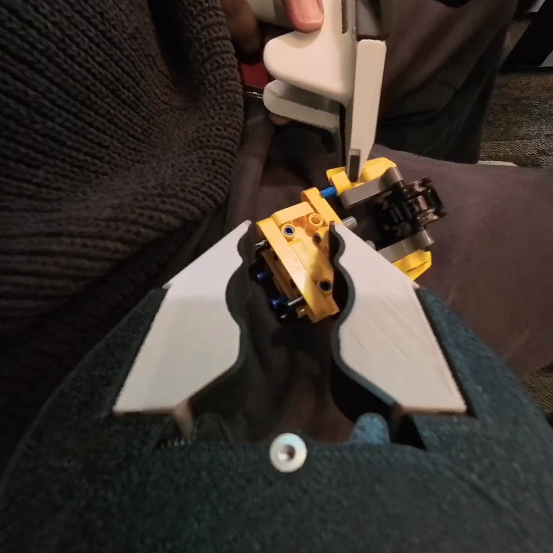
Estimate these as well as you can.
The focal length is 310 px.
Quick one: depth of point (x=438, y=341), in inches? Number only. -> 3.0
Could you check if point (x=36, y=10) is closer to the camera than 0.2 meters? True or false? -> true
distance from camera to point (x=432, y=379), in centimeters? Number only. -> 6.8
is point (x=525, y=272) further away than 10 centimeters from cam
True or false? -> true
